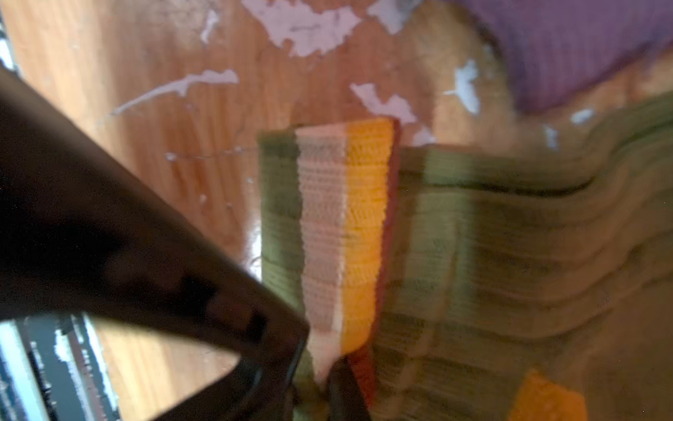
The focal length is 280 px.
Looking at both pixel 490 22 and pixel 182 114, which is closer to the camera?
pixel 490 22

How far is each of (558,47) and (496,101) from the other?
20 millimetres

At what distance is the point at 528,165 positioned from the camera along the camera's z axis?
0.292 feet

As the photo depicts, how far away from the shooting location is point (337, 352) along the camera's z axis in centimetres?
7.5

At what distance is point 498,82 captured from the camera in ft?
0.288

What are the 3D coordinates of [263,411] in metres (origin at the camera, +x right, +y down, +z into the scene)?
(-0.017, 0.044, 0.066)

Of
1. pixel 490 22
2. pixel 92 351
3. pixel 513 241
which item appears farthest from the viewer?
pixel 92 351

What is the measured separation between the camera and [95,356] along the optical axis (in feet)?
0.416

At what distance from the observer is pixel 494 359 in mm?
99

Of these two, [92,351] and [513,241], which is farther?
[92,351]

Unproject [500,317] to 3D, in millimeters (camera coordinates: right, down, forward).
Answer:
(51, 32, 96)

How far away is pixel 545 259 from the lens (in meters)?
0.090

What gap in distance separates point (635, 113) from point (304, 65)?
96 mm

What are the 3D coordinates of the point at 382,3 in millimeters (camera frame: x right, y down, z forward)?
(14, -59, 85)

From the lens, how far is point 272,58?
0.295 ft

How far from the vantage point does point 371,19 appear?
86mm

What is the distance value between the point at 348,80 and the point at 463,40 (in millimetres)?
35

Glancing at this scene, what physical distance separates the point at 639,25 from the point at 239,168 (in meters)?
0.111

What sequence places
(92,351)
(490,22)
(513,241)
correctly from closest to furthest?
(490,22)
(513,241)
(92,351)

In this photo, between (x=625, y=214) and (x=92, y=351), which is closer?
(x=625, y=214)

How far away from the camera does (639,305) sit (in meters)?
0.093

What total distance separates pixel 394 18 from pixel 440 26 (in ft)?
0.045

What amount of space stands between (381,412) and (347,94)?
10.5 centimetres
